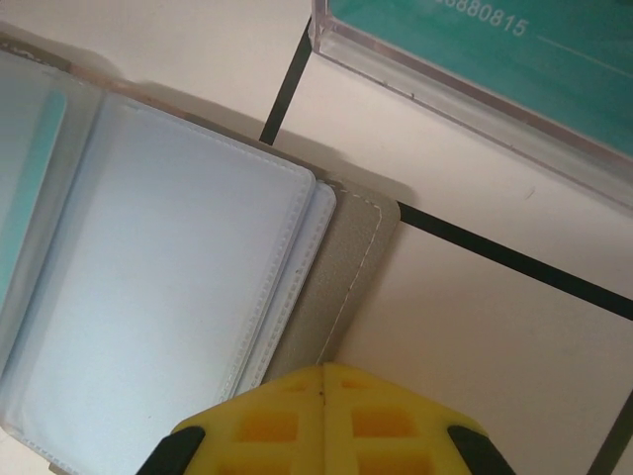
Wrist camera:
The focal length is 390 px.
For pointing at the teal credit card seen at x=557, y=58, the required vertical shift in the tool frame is up.
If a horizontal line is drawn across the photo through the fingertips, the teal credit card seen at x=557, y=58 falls above it.
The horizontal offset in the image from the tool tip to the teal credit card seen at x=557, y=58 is 0.04 metres to the right.
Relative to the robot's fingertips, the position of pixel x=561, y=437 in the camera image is lower.
